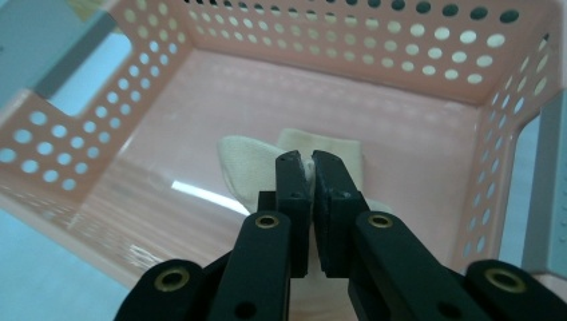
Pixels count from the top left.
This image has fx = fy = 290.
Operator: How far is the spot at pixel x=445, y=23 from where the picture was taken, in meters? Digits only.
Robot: 0.18
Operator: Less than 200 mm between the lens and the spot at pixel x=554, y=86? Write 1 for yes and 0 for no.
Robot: 1
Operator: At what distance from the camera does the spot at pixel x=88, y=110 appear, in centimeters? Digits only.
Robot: 22
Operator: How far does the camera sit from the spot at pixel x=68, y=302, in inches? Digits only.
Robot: 8
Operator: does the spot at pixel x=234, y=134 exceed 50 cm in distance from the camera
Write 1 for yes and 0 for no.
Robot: 0
